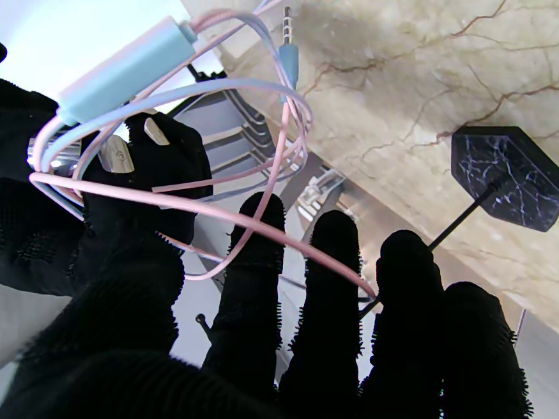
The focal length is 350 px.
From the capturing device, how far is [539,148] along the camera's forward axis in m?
0.210

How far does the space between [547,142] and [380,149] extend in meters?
0.222

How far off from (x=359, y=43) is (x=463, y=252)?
27.8cm

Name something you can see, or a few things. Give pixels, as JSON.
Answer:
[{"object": "pale blue inline remote", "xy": [126, 68]}]

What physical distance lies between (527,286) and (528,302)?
3.5cm

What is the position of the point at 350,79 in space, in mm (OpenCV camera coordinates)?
(75, -135, 363)

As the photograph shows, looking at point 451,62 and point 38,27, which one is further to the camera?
point 38,27

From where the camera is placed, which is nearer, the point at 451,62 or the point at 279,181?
the point at 451,62

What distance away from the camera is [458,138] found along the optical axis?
0.835 feet

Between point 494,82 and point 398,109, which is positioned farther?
point 398,109

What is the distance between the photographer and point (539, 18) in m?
0.160

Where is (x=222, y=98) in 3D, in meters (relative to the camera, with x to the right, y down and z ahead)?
(-0.142, -0.281, 0.923)

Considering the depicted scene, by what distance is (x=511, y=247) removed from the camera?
315 millimetres

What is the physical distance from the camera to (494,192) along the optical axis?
0.255 m

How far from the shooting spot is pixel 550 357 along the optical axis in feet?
1.240

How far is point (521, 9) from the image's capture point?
0.165 meters

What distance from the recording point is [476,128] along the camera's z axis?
246mm

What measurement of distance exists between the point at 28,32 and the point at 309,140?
1.168 meters
